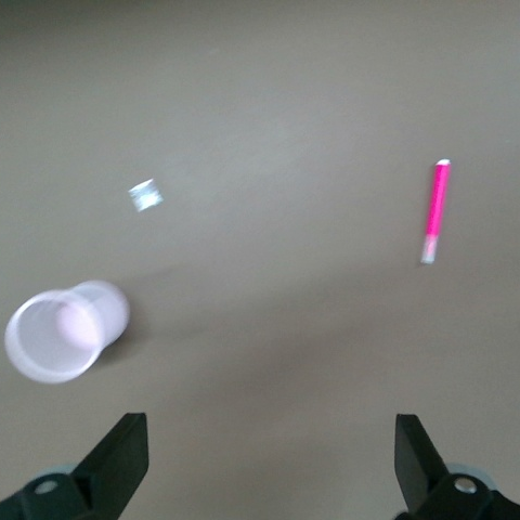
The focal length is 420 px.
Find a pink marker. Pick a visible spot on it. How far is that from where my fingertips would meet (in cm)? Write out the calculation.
Where the fingertips would meet: pixel (272, 423), depth ≈ 16.4 cm
Pink marker: pixel (443, 167), depth ≈ 53.2 cm
Forward = object depth − fingertip depth = 53.2 − 16.4 = 36.8 cm
Right of the fingertips ≈ 19.4 cm
Down from the fingertips ≈ -18.6 cm
Distance = √(forward² + right² + down²) = √(36.8² + 19.4² + (-18.6)²) = 45.6 cm
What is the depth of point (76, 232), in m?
0.503
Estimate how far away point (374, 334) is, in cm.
55.2
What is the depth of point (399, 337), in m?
0.556
